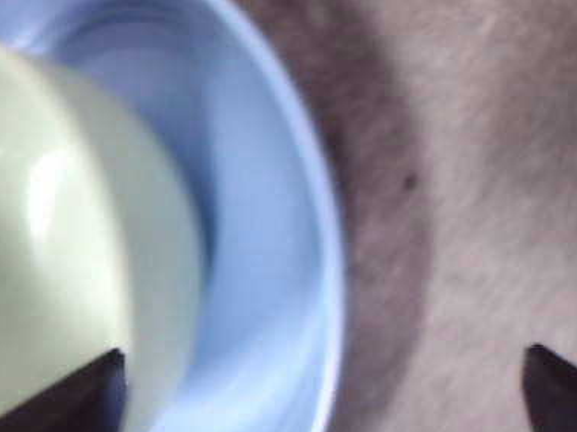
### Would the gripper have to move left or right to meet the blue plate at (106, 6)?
Confirmed: left.

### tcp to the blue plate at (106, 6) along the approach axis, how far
Estimated 13.4 centimetres.

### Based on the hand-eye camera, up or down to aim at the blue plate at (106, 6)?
The gripper should go up.

